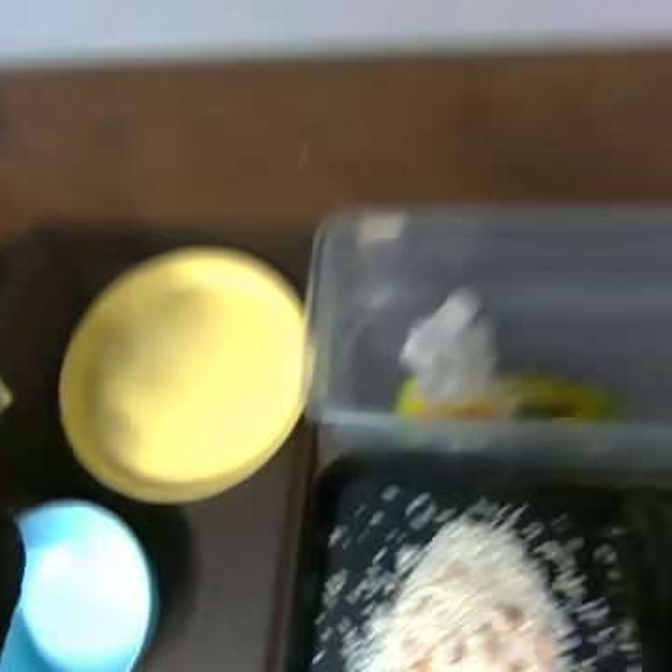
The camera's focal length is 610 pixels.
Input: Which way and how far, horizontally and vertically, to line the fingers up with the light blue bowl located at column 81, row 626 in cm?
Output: left 14.6 centimeters, down 26.1 centimeters
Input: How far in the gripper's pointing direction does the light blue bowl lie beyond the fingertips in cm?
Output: 20.1 centimeters
